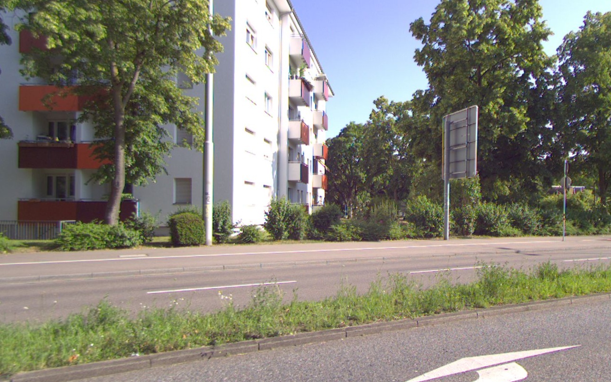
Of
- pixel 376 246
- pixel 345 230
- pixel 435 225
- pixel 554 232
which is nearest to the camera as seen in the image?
pixel 376 246

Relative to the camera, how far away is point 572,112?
29.3 m

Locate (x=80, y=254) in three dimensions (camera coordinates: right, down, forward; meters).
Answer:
(-6.19, 1.72, 13.58)

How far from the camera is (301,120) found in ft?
105

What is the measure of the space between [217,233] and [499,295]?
1314cm

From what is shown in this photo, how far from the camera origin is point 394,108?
5392 cm

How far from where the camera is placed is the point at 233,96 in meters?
22.8

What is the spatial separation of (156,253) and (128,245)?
2.53 m

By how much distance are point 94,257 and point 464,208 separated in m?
17.1

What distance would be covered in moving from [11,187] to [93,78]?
10.4 meters

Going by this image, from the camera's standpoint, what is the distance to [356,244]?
16966mm

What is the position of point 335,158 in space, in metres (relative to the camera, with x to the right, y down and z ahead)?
(4.13, -4.08, 61.85)

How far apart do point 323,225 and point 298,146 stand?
51.3 feet

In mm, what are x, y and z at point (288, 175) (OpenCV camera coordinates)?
(-1062, -953, 31013)

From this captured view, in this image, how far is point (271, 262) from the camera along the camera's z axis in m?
12.9

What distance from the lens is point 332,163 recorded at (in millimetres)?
65143

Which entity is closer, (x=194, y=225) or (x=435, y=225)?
(x=194, y=225)

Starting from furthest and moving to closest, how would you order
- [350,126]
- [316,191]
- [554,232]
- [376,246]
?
[350,126]
[316,191]
[554,232]
[376,246]

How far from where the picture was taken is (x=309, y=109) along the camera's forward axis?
1615 inches

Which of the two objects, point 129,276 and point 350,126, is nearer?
point 129,276

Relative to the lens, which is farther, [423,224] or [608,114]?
[608,114]

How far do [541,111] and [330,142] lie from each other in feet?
138

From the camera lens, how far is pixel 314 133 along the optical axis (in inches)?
1734
